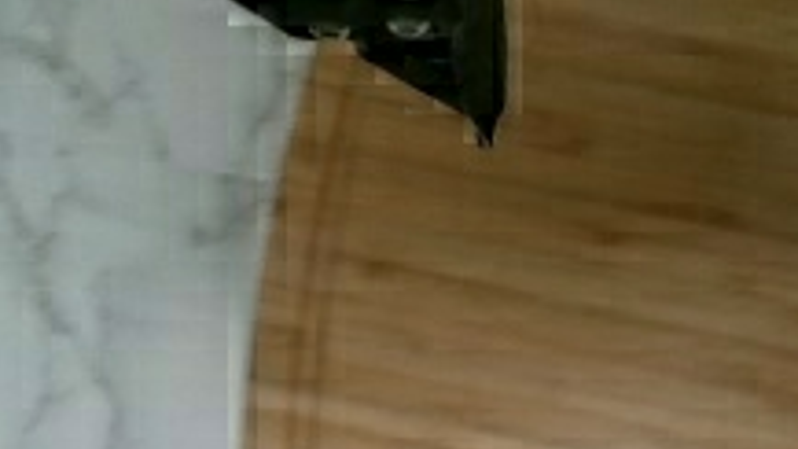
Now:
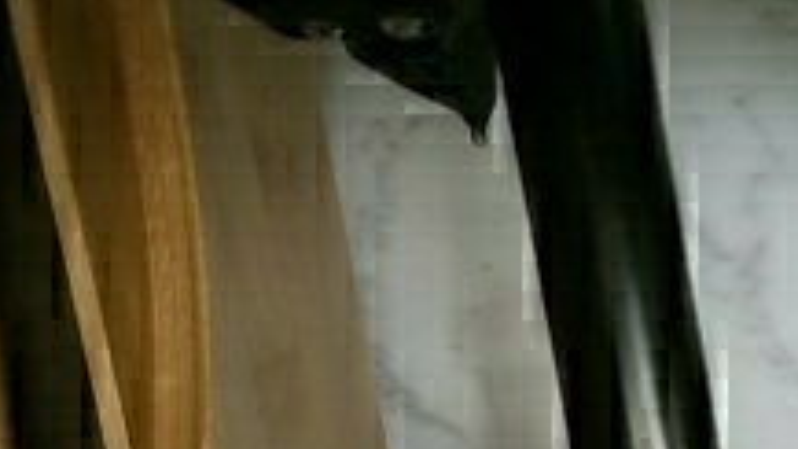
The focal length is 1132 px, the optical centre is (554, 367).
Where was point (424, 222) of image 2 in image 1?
out of view
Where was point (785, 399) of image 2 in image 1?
[39, 330]
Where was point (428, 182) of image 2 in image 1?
out of view
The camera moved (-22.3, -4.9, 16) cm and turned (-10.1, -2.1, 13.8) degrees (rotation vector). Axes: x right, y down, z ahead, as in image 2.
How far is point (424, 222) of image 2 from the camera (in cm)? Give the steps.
Same point in image 1: out of view, so can't triangulate
Depth: about 24.3 cm
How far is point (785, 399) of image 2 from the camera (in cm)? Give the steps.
Same point in image 1: (39, 330)
Lens distortion: small
Without the rotation = (39, 330) rotated by (10.1, 2.1, -13.8) degrees = (64, 251)
Shift in x = 64 - 785 = -721 px
Pixels from centre = 64 - 554 = -490 px
Depth = (focal length * move right - pixels from centre * move ahead) / shift = (1132 * (-22.3) - (-490) * 16) / (-721) = (-25243.6 - (-7840)) / (-721) = -17403.6 / (-721) = 24.1 cm
